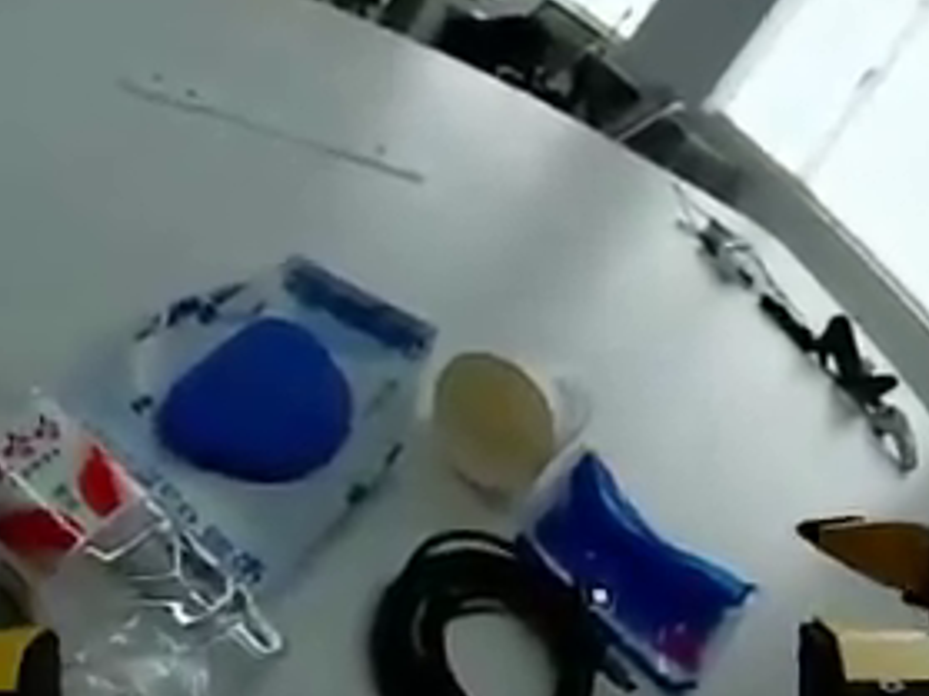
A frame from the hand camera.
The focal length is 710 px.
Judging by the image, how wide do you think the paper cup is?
About 7.5 cm.
